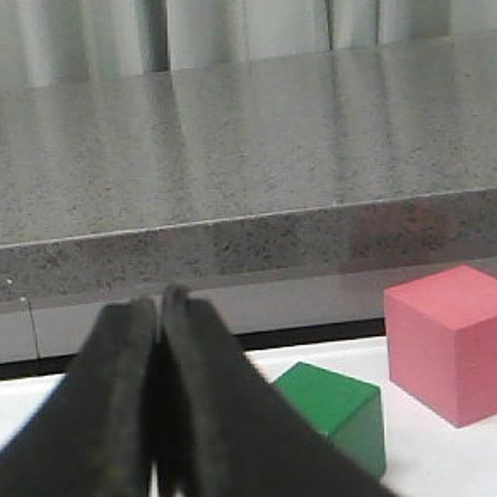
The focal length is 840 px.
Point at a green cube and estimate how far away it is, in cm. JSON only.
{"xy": [333, 412], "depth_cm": 40.5}
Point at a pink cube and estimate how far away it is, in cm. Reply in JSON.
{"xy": [463, 340], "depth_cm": 44.6}
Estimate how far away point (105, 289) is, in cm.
55.5
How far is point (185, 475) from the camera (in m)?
0.088
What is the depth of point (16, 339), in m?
0.578
